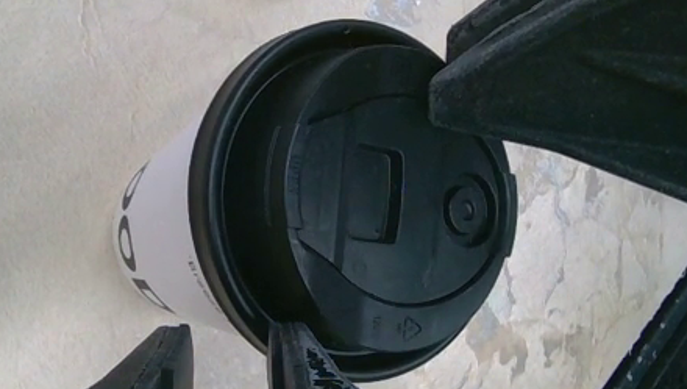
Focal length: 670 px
the point at x=619, y=160 vs the point at x=654, y=381 closest:
point at x=619, y=160
distance the point at x=278, y=236 to the point at x=654, y=381 (cm):
35.2
the point at x=270, y=86 vs the point at x=634, y=364 farther:
point at x=634, y=364
line length the point at x=270, y=86 to the point at x=619, y=160 (cm):
7.4
foreground pick, the point at x=124, y=22 vs the point at x=452, y=281:
point at x=452, y=281
